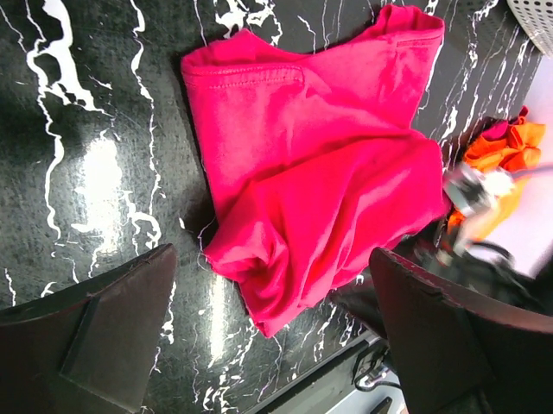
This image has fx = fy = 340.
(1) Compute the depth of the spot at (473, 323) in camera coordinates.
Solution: 7.2 centimetres
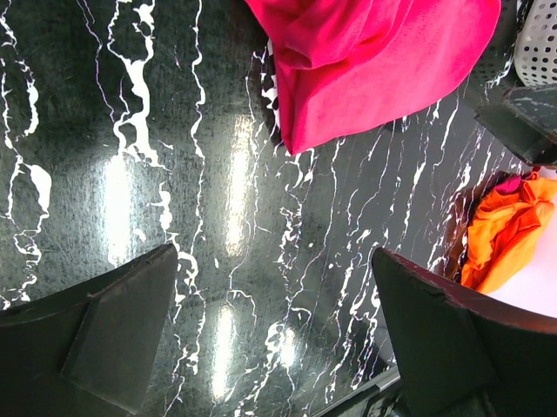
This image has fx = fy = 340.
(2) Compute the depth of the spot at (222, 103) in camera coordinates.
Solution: 22.7 centimetres
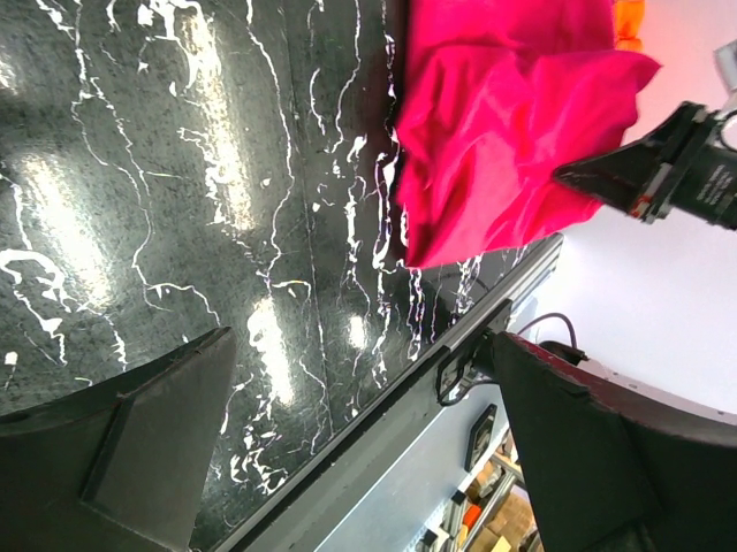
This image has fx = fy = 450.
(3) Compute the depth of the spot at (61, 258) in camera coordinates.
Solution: 20.2 centimetres
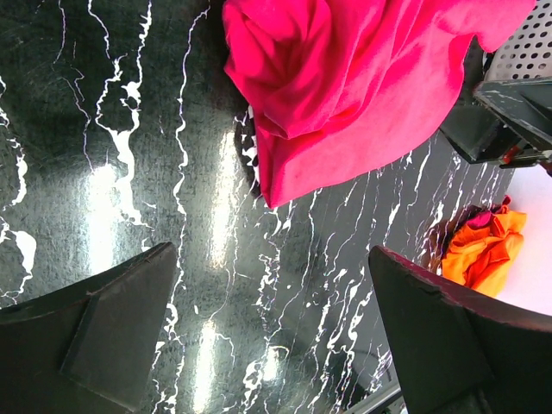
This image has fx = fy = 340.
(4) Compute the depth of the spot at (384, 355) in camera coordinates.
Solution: 57.3 centimetres
